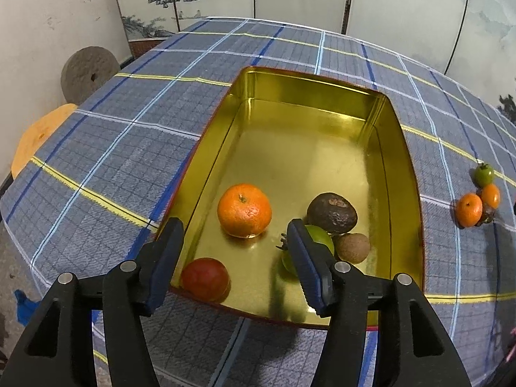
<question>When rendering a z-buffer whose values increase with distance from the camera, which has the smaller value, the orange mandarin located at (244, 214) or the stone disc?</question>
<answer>the orange mandarin</answer>
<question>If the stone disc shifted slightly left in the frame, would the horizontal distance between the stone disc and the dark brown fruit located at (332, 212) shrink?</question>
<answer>no</answer>
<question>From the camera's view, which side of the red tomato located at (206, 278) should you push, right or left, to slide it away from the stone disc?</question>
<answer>left</answer>
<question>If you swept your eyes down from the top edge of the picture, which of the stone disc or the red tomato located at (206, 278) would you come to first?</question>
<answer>the stone disc</answer>
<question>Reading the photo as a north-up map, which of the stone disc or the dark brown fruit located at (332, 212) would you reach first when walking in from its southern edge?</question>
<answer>the dark brown fruit</answer>
